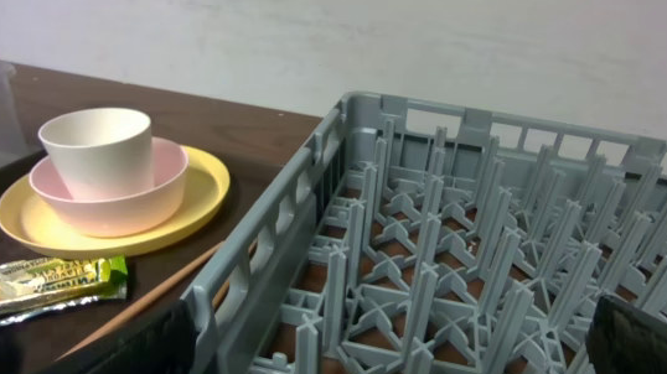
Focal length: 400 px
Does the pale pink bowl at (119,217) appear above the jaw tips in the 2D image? yes
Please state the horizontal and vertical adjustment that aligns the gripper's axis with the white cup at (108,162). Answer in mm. 213 millimetres left, then 39 millimetres down
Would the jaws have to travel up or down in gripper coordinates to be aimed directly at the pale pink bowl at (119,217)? down
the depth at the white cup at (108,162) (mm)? about 306 millimetres
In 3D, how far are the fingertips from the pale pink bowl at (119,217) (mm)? about 314 millimetres
